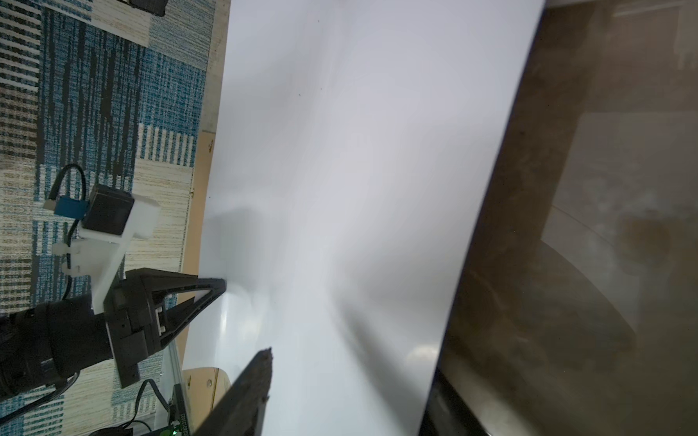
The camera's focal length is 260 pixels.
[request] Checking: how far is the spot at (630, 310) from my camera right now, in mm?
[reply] around 74 mm
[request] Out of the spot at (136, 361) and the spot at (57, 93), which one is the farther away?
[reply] the spot at (57, 93)
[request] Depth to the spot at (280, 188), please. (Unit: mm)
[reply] around 185 mm
